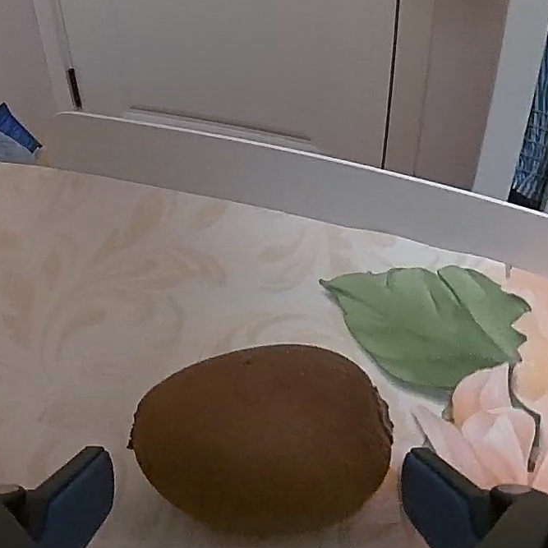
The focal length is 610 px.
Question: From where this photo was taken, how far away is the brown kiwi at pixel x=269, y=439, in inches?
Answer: 5.6

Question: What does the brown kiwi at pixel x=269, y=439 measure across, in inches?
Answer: 2.6

